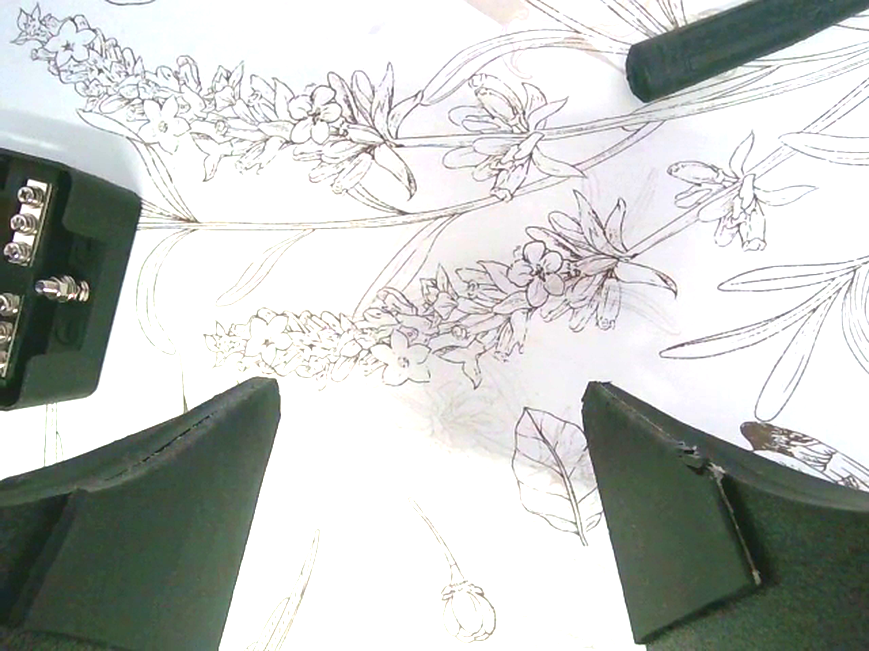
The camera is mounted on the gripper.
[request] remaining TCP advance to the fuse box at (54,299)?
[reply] About 4.7 cm
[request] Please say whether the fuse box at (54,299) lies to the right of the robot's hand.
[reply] No
